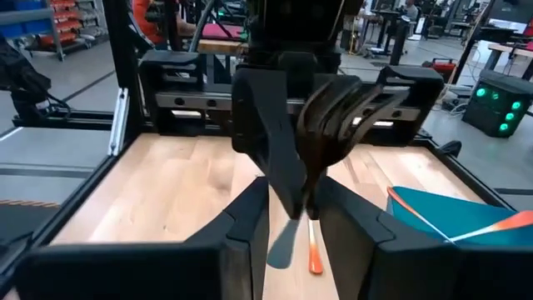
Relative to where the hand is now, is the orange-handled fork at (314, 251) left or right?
Right
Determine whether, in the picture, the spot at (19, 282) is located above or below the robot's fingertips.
Below
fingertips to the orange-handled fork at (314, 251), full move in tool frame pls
Right 2.3 inches; down 8.4 inches; forward 8.5 inches
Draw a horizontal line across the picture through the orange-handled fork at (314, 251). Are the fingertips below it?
No
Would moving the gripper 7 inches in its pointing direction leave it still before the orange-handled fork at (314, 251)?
Yes
